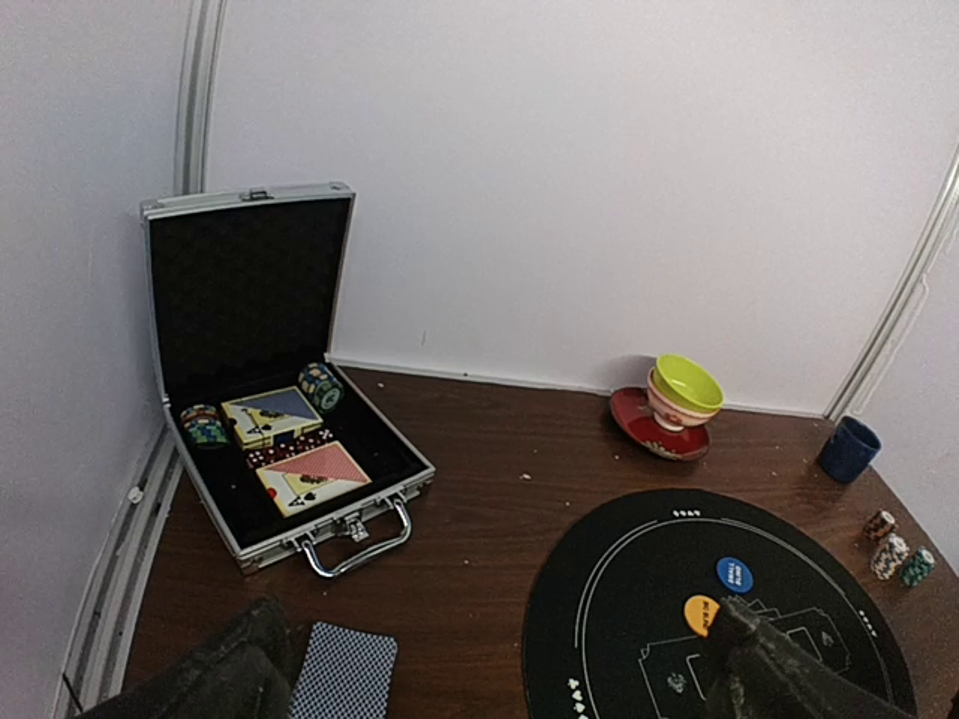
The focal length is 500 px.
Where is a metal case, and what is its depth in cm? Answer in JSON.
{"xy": [204, 238], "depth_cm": 37.6}
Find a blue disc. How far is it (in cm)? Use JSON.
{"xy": [734, 572], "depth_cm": 48.6}
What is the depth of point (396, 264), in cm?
60.3
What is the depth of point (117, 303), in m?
0.38
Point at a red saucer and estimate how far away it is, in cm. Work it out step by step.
Location: (687, 445)
Endpoints: (612, 399), (703, 455)
Size in the image = √((703 - 612)² + (455 - 399)²) = 107 px
Real size ≈ 14.9 cm
Distance from the camera = focal length × real size / size in the image = 500 × 14.9 / 107 = 69.6 cm
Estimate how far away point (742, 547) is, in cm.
52.4
